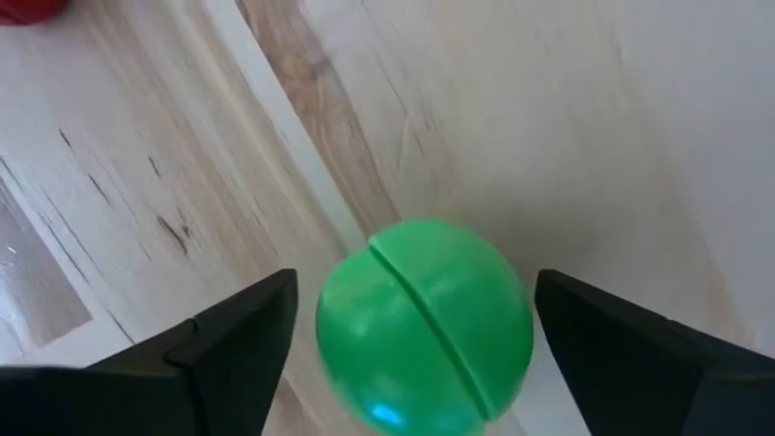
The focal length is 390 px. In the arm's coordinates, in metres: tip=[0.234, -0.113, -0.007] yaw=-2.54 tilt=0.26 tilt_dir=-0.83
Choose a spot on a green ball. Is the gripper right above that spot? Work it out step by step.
Green ball: pixel (423, 327)
Going straight down, the gripper lands at: (426, 289)
Offset right in the image ≈ -0.002 m
Offset up in the image ≈ 0.000 m
Image right, in the arm's axes = (cos(yaw), sin(yaw)) = (cos(-2.54), sin(-2.54)) = (-0.824, -0.566)
Image up, in the arm's axes = (-sin(yaw), cos(yaw)) = (0.566, -0.824)
Move = offset right * image right + offset up * image up = -0.002 * (-0.824, -0.566) + 0.000 * (0.566, -0.824) = (0.002, 0.001) m
Goal = tip + move = (0.234, -0.113) + (0.002, 0.001) = (0.236, -0.112) m
Distance to move = sqrt(0.002^2 + 0.001^2) = 0.002 m
Lined up (within 0.02 m)? 0.002 < 0.02, so yes
